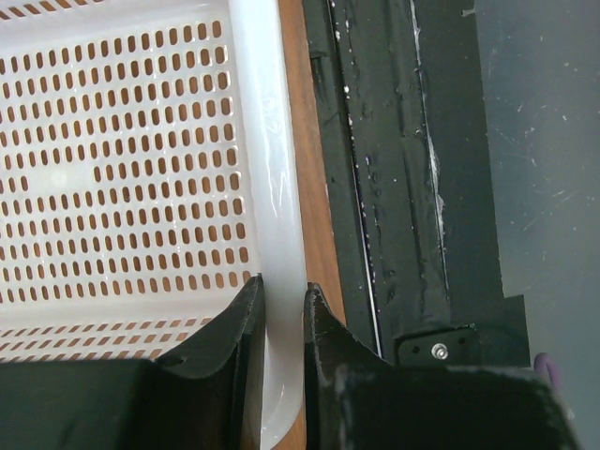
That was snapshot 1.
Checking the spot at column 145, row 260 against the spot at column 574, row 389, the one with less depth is the spot at column 145, row 260.
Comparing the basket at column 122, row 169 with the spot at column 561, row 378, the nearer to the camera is the basket at column 122, row 169.
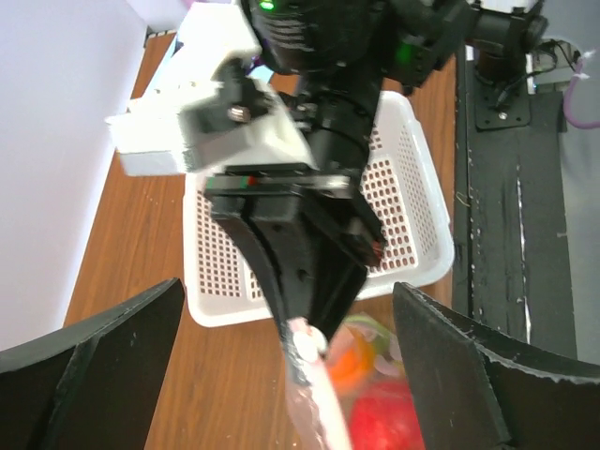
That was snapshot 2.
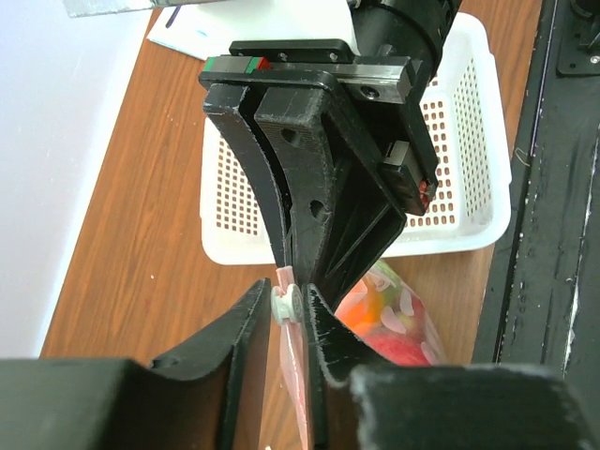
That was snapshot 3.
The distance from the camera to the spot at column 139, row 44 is 74.2cm.
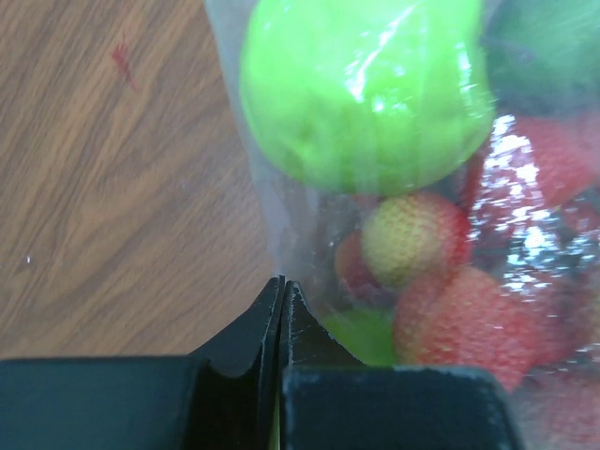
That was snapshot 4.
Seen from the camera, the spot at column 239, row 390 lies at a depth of 4.4cm.
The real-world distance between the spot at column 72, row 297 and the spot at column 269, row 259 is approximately 13.1cm.
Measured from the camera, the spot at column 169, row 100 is 19.5cm away.
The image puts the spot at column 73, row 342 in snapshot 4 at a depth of 22.9cm.
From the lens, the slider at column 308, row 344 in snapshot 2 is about 19.0cm away.
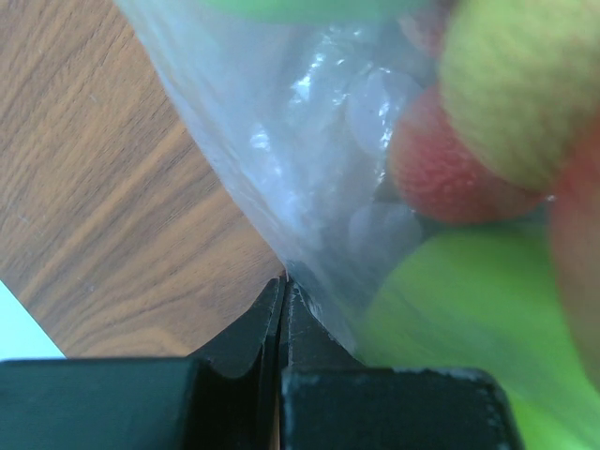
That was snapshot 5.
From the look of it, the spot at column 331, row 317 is 14.1cm from the camera.
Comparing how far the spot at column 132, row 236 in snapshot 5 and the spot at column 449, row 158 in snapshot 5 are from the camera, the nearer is the spot at column 449, row 158 in snapshot 5.
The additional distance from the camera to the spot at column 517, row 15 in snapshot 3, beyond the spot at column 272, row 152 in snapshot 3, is 34.3cm.
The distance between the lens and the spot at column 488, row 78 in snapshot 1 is 29.2cm.
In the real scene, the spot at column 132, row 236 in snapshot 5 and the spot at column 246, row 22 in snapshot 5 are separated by 10.9cm, point to point.
